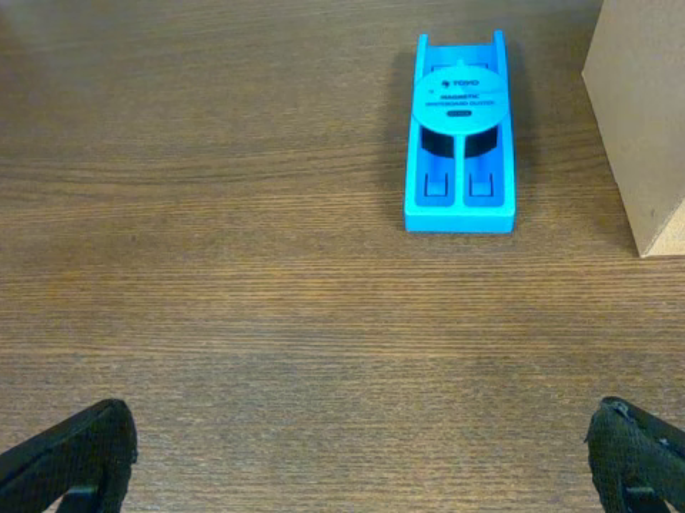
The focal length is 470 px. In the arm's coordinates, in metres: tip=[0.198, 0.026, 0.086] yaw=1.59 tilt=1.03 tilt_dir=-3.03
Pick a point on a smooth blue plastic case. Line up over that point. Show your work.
Smooth blue plastic case: at (461, 180)
Going straight down, the gripper lands at: (401, 481)
Gap right in the picture ≈ 0.036 m
Gap up in the picture ≈ 0.130 m
Picture right, in the arm's axes = (cos(yaw), sin(yaw)) = (cos(1.59), sin(1.59)) = (-0.019, 1.000)
Picture up, in the arm's axes = (-sin(yaw), cos(yaw)) = (-1.000, -0.019)
Move = gap right × picture right + gap up × picture up = 0.036 × (-0.019, 1.000) + 0.130 × (-1.000, -0.019) = (-0.131, 0.034) m
Goal = tip + move = (0.198, 0.026) + (-0.131, 0.034) = (0.067, 0.060) m
Length of the move = √((-0.131)² + 0.034²) = 0.135 m
Lined up already (within 0.02 m)? 0.135 ≥ 0.02, so no
